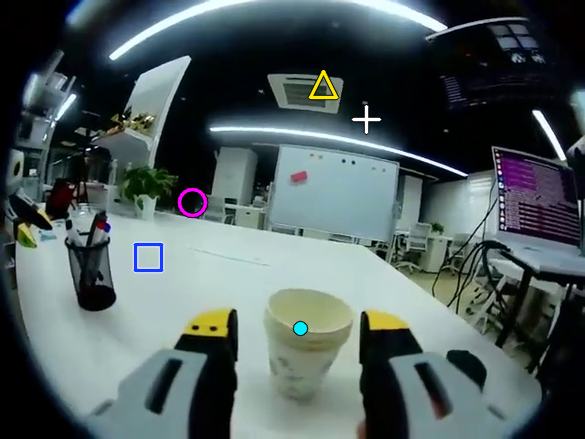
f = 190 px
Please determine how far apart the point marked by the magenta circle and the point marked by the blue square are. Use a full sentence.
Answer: The point marked by the magenta circle and the point marked by the blue square are 535.6 cm apart.
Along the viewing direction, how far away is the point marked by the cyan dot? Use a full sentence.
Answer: The point marked by the cyan dot appears at a camera distance of 11.1 cm.
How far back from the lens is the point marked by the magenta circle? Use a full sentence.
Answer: The point marked by the magenta circle appears at a camera distance of 492.5 cm.
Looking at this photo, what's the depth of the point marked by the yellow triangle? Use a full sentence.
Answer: The photo places the point marked by the yellow triangle at a depth of 196.2 cm.
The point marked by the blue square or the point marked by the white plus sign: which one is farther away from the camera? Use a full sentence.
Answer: Of the point marked by the blue square and the point marked by the white plus sign, the one sitting further away is the point marked by the white plus sign.
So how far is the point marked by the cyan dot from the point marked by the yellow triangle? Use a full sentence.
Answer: distance from the point marked by the cyan dot to the point marked by the yellow triangle is roughly 258.7 cm
